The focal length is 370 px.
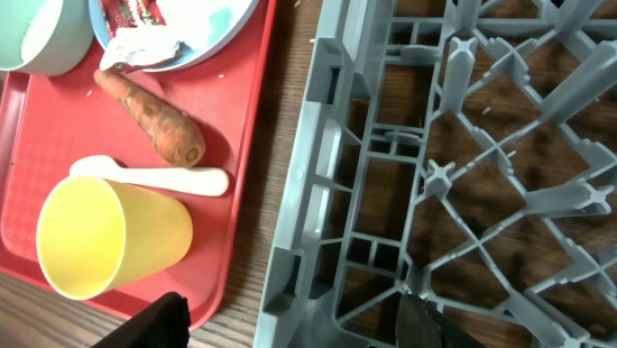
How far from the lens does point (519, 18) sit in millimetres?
229

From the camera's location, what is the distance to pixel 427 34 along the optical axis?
243 mm

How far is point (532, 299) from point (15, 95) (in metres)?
0.481

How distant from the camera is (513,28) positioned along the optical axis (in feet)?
0.730

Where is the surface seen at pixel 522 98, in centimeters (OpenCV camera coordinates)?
(13.1, -4.6, 22.9)

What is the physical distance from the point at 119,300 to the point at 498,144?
300 millimetres

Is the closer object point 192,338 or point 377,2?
point 377,2

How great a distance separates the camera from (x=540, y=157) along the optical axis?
0.733ft

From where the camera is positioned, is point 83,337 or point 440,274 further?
point 83,337

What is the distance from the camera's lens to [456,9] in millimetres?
227

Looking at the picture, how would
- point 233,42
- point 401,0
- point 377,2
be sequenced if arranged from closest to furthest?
point 377,2, point 401,0, point 233,42

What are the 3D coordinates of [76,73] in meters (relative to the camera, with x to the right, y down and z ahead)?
(-0.230, -0.099, 0.348)

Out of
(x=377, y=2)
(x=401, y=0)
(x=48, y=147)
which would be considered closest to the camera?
(x=377, y=2)

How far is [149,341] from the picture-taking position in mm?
70

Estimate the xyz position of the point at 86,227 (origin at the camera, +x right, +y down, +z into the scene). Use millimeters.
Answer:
(-163, 39, 258)

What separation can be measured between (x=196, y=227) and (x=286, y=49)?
15.6 cm

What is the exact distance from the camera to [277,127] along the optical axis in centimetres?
27.7

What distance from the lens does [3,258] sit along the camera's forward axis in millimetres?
346

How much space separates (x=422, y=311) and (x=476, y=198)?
0.170 meters

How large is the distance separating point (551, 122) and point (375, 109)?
99 mm

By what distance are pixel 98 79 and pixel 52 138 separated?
91 millimetres

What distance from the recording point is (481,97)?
23.7cm
